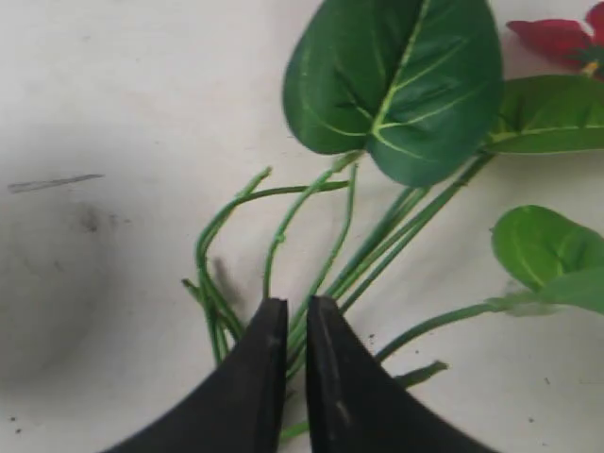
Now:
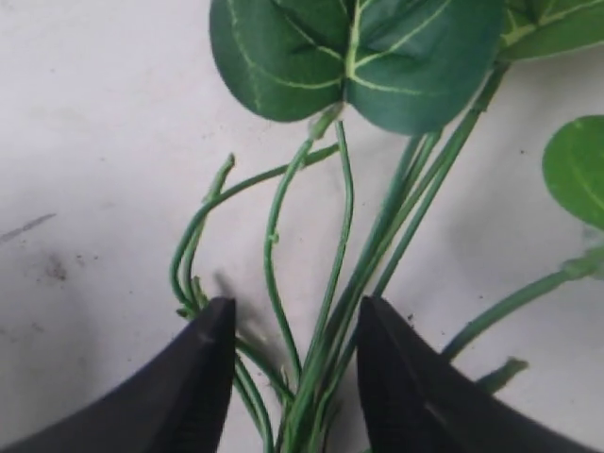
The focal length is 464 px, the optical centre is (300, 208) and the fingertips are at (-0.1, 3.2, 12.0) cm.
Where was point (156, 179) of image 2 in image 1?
[199, 169]
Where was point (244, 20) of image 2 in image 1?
[311, 75]
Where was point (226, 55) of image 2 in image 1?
[290, 95]
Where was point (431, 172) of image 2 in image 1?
[410, 224]
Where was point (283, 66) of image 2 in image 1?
[328, 113]
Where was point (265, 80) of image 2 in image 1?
[312, 120]
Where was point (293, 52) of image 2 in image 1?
[339, 106]
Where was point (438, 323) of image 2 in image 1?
[390, 334]
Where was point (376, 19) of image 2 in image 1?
[403, 99]
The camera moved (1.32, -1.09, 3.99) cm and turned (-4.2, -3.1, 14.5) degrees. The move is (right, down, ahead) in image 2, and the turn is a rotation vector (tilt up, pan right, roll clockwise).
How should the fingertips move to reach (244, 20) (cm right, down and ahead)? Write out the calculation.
Same point in image 1: (311, 75)
Lens distortion: small
Corrected for the turn = (311, 75) rotated by (4.2, 3.1, -14.5) degrees = (298, 36)
Parallax in x = 298 - 244 = 54 px
Pixels from centre = 298 - 300 = -2 px
Depth = (focal length × move right - pixels from centre × move ahead) / parallax = (464 × 1.32 - (-2) × 3.99) / 54 = (612.48 - (-7.98)) / 54 = 620.46 / 54 = 11.5 cm
Right of the camera = (x - centre x) × depth / focal length = (244 - 300) × 11.5 / 464 = -1.4 cm
Down from the camera = (y - centre y) × depth / focal length = (20 - 208) × 11.5 / 464 = -4.7 cm
From the fingertips = (right, down, depth) - fingertips = (-1.4, -4.7, 11.5) - (-0.1, 3.2, 12.0) = (-1.3, -7.9, -0.5) cm
If I closed now, would that point be between the fingertips? no
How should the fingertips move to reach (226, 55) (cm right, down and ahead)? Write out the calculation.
Same point in image 1: (290, 95)
Lens distortion: small
Corrected for the turn = (290, 95) rotated by (4.2, 3.1, -14.5) degrees = (282, 62)
Parallax in x = 282 - 226 = 56 px
Pixels from centre = 282 - 300 = -18 px
Depth = (focal length × move right - pixels from centre × move ahead) / parallax = (464 × 1.32 - (-18) × 3.99) / 56 = (612.48 - (-71.82)) / 56 = 684.3 / 56 = 12.2 cm
Right of the camera = (x - centre x) × depth / focal length = (226 - 300) × 12.2 / 464 = -1.9 cm
Down from the camera = (y - centre y) × depth / focal length = (55 - 208) × 12.2 / 464 = -4.0 cm
From the fingertips = (right, down, depth) - fingertips = (-1.9, -4.0, 12.2) - (-0.1, 3.2, 12.0) = (-1.8, -7.2, 0.2) cm
If I closed now, would that point be between the fingertips? no
